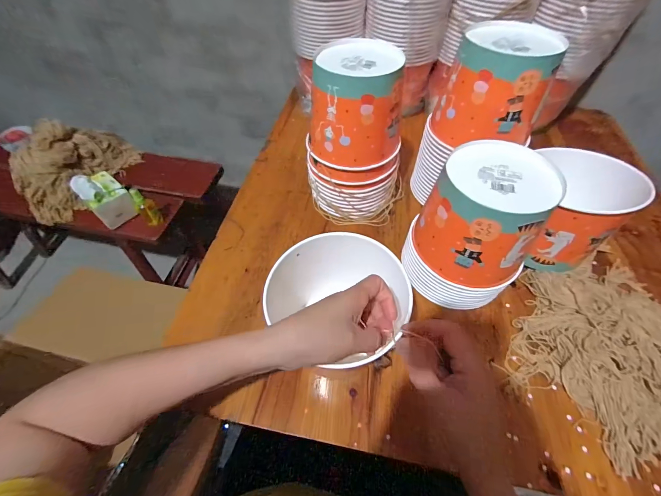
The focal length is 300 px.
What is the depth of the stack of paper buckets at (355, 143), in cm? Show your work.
Endpoints: (356, 38), (351, 224)
Actual size ~ 32.4 cm
Size in pixels = sqrt((356 - 351)**2 + (224 - 38)**2) = 186 px
Depth = focal length * actual size / size in pixels = 300 * 32.4 / 186 = 52.3 cm
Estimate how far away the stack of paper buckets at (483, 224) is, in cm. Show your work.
Endpoints: (526, 147), (436, 304)
Actual size ~ 26.0 cm
Size in pixels = sqrt((526 - 436)**2 + (304 - 147)**2) = 181 px
Depth = focal length * actual size / size in pixels = 300 * 26.0 / 181 = 43.1 cm
